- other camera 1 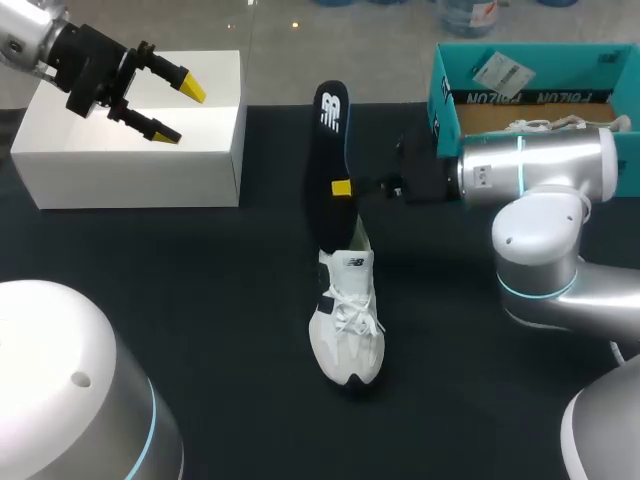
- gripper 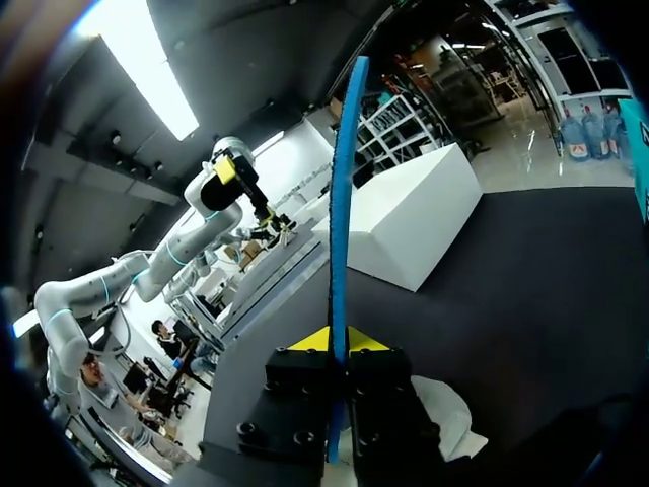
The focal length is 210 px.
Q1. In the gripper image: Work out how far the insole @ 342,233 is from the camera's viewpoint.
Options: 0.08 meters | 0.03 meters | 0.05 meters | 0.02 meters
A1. 0.08 meters

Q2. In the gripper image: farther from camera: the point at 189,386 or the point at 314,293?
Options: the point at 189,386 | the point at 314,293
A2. the point at 189,386

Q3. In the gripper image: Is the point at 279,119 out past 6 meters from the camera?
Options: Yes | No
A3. No

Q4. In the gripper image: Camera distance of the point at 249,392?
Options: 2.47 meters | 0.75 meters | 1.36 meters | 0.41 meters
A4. 0.41 meters

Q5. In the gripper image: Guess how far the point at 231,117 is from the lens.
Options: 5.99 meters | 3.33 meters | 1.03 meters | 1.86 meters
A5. 3.33 meters

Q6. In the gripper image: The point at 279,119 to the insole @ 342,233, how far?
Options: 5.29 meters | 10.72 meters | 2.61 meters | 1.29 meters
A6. 5.29 meters

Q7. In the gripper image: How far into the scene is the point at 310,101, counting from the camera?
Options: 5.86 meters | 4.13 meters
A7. 4.13 meters

